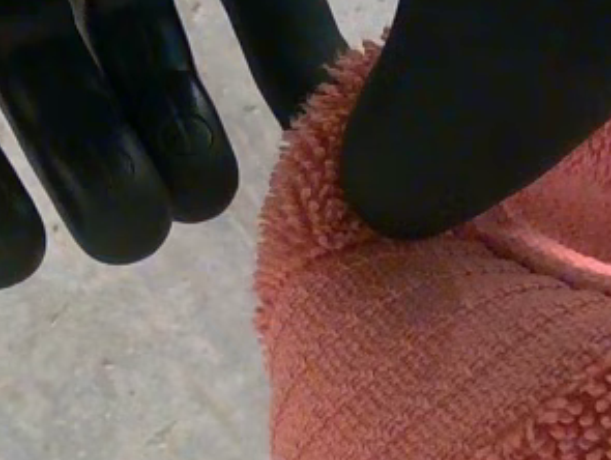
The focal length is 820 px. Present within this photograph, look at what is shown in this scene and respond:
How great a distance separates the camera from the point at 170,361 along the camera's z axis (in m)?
0.614

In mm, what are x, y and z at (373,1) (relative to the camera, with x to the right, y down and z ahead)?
(57, -197, 719)

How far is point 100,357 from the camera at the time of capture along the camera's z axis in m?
0.596

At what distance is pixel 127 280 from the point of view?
2.006ft

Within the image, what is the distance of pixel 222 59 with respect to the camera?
665mm

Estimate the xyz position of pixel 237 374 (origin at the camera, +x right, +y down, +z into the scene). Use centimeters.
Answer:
(-5.4, 11.3, 63.0)

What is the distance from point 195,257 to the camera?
0.633m

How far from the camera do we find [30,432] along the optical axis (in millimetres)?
571

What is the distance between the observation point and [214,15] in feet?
2.195

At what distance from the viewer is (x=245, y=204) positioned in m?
0.653

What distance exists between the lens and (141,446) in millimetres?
596

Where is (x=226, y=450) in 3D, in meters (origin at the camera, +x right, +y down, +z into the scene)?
(-0.061, 0.170, 0.618)
